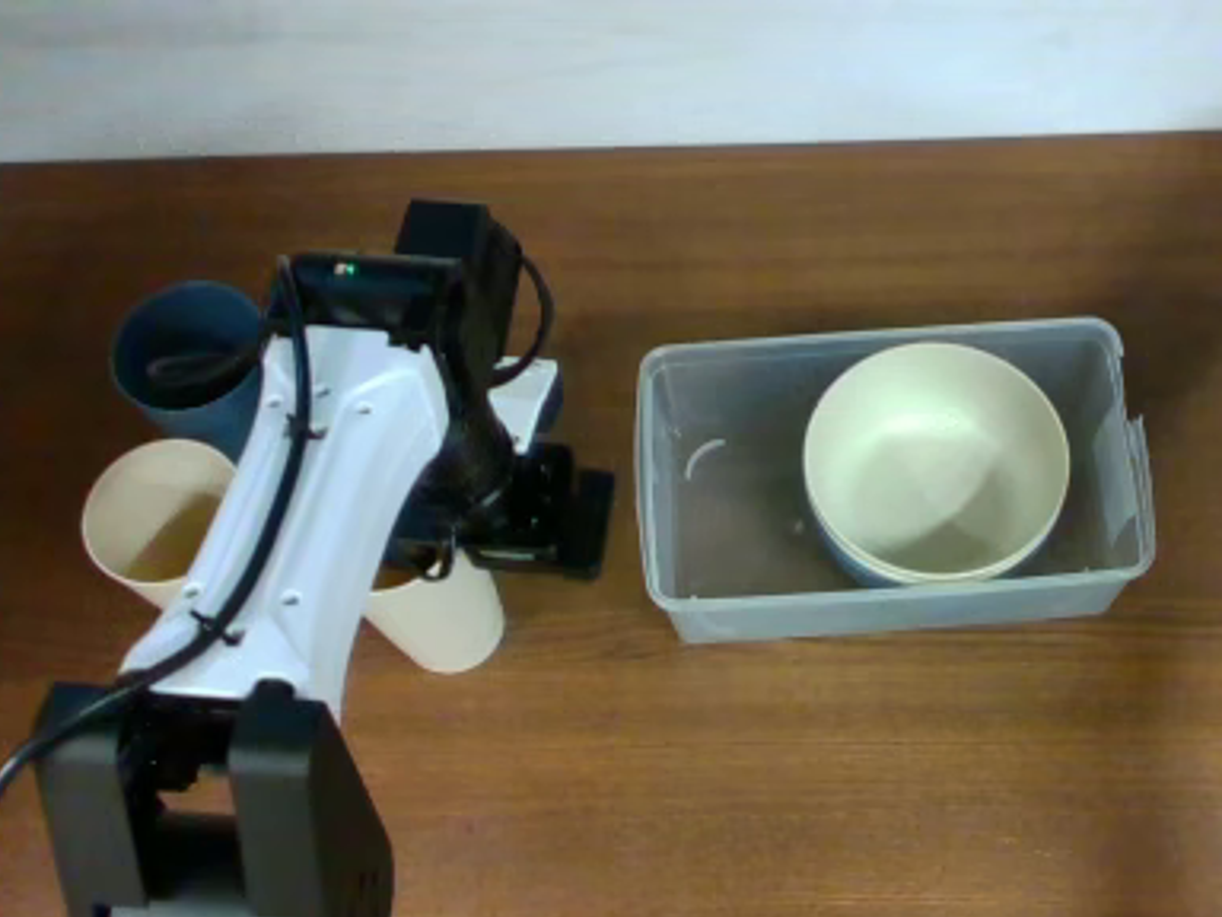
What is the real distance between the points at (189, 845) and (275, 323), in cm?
21.1
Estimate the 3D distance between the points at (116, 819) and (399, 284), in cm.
24.3
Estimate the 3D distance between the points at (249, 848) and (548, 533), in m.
0.310
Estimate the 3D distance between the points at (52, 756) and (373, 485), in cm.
15.0
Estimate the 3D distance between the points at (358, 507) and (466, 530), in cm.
20.6
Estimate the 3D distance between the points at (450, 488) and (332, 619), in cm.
20.0
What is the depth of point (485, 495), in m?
0.725
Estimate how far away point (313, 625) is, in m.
0.498
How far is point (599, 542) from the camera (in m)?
0.777
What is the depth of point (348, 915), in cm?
49.8
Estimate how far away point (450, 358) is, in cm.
61.4
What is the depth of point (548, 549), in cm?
75.3
